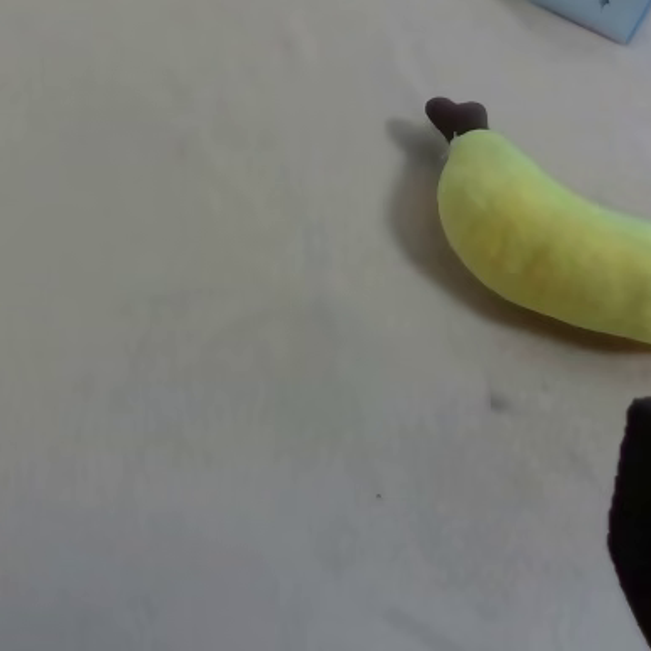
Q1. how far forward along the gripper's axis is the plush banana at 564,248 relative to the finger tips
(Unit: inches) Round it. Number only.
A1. 10

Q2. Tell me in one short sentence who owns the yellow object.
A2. The photo doesn't show who owns it, so I can't tell.

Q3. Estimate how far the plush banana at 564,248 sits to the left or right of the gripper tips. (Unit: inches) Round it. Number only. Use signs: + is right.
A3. 6

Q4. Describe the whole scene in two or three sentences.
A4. A yellow banana-shaped object with a dark brown stem lies on a pale, slightly marked surface, running off the right side of the photo. The corner of a light blue object shows at the top right, and a black shape, perhaps part of the gripper, is at the lower right edge.

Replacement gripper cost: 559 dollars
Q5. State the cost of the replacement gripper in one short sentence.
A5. The replacement gripper costs 559 dollars.

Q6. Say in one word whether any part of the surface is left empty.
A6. Yes

